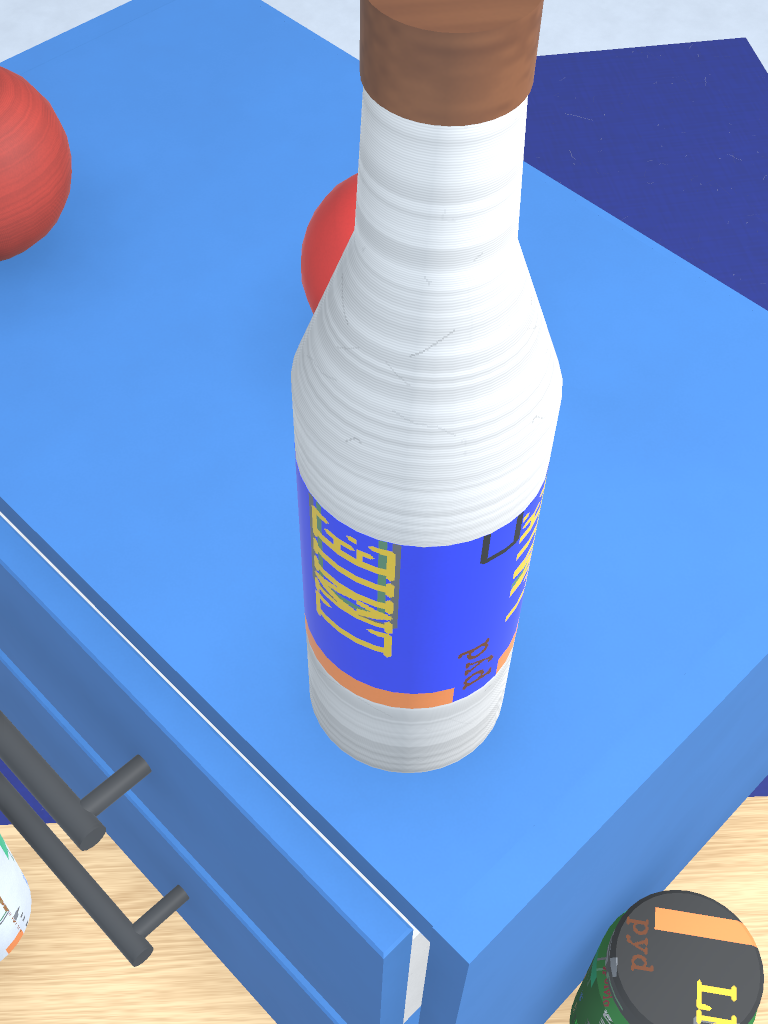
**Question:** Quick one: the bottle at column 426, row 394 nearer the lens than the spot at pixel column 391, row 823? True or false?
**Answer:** True

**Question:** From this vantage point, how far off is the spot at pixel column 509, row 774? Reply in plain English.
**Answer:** Looking through the camera, the spot at pixel column 509, row 774 is about 370 mm away.

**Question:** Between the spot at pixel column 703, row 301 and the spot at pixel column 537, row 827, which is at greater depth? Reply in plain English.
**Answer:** From the camera's viewpoint, the farther of the spot at pixel column 703, row 301 and the spot at pixel column 537, row 827 is the spot at pixel column 703, row 301.

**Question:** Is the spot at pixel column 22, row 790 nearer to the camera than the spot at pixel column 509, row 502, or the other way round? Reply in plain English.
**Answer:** Of the spot at pixel column 509, row 502 and the spot at pixel column 22, row 790, nearest the camera position is the spot at pixel column 509, row 502.

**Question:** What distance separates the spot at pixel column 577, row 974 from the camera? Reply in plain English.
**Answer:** The spot at pixel column 577, row 974 lies at roughly 562 mm from the camera.

